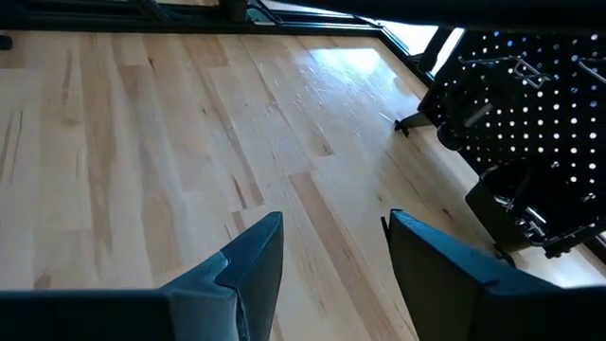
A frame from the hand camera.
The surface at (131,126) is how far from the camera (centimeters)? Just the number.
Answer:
39.6
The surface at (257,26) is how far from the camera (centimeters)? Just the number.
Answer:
61.6
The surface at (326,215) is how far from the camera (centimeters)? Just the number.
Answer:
38.3
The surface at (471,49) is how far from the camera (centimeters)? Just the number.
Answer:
44.8
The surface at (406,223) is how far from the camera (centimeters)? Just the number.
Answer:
9.2
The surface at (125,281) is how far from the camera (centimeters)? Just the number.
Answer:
27.9
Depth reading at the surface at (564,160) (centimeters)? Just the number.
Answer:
37.7
